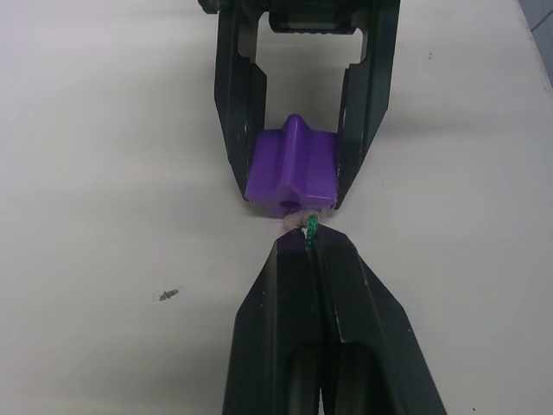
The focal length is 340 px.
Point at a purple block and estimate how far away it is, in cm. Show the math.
Location: (292, 179)
Edge pixels: (251, 166), (334, 166)
Size in the image = 334 - 251 = 83 px
Physical size ≈ 3.1 cm
Distance from the camera = focal length * physical size / size in the image = 340 * 3.1 / 83 = 12.7 cm
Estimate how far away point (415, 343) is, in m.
0.06
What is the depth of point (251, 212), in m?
0.15
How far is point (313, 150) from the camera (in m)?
0.13
